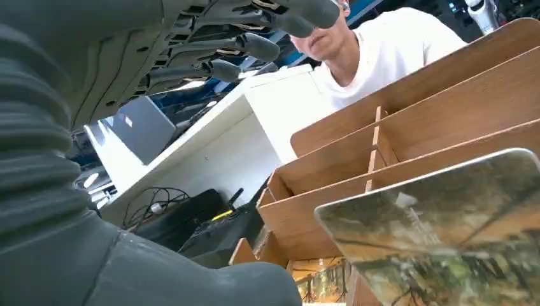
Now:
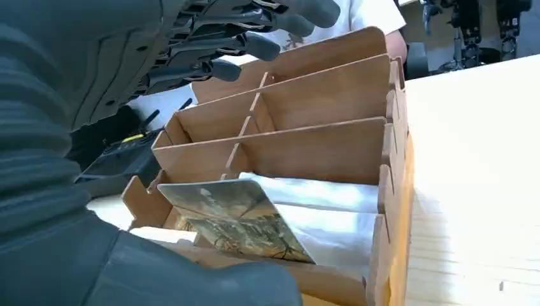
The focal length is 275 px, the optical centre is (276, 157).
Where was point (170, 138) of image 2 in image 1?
[274, 197]
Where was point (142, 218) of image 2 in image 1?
hidden
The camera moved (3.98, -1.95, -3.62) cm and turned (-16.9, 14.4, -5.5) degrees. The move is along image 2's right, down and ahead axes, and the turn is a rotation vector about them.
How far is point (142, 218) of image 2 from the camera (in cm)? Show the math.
In image 1: hidden, so can't triangulate
Depth ≈ 23.1 cm
